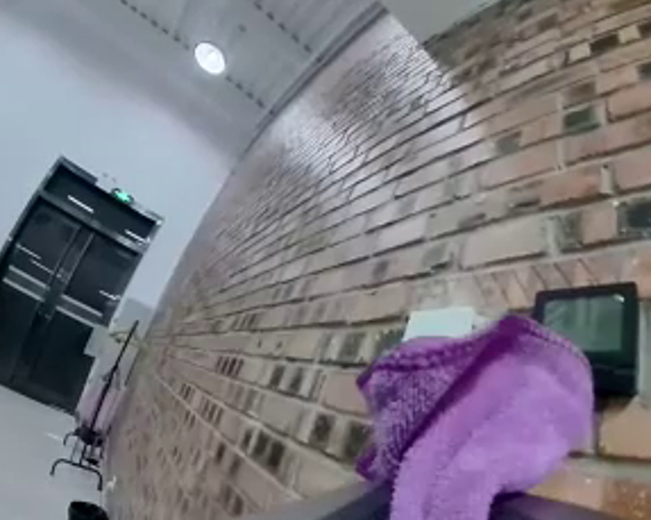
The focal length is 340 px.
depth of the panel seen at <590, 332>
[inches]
About 7.9 in.
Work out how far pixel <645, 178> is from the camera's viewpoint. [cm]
Estimated at 23.2 cm.
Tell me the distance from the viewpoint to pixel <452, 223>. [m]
About 0.436 m from the camera.
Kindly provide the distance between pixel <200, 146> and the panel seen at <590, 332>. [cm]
approx 669.5 cm
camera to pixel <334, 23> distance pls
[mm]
Depth: 4385 mm.
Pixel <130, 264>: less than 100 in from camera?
No
